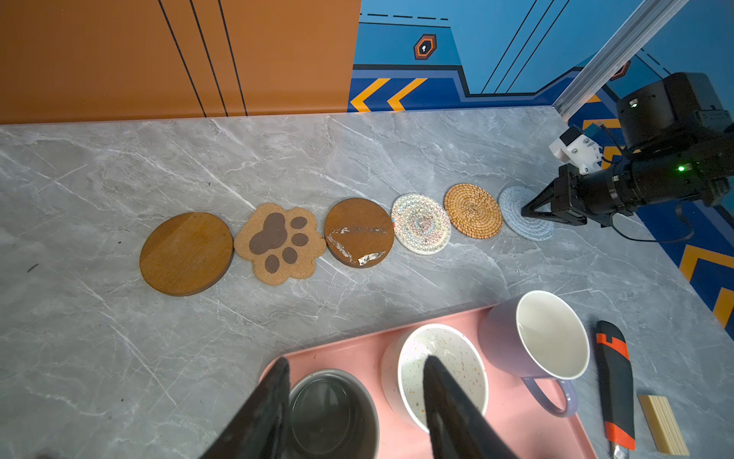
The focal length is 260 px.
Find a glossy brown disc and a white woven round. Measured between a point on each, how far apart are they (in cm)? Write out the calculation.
Glossy brown disc: pixel (359, 231), depth ≈ 39.3 cm
White woven round: pixel (421, 223), depth ≈ 42.5 cm
Offset in the image plane ≈ 10.4 cm
Depth offset = 42.5 - 39.3 = 3.2 cm
Straight-line distance = √(offset in the image plane² + depth offset²) = √(10.4² + 3.2²) = 10.9 cm
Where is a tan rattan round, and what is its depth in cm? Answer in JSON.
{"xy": [472, 211], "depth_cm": 45.6}
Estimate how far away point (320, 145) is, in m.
0.47
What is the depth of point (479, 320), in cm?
36.9
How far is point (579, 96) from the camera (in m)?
0.65
